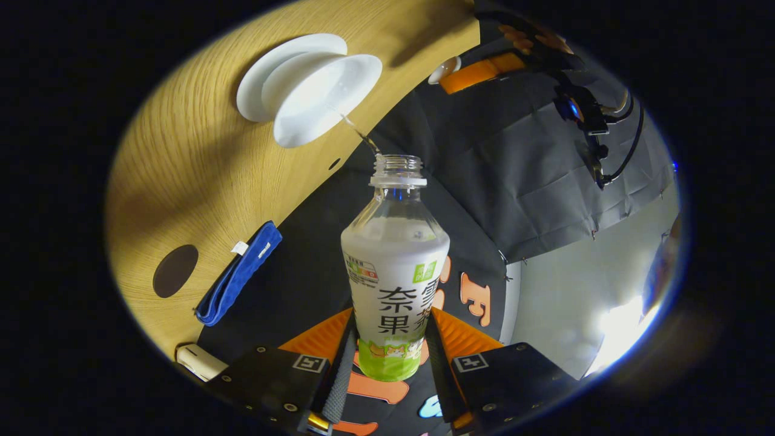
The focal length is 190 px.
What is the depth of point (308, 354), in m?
0.068
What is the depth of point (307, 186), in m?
0.484
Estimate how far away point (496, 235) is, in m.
1.204
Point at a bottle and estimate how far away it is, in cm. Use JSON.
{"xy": [394, 237], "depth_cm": 8.2}
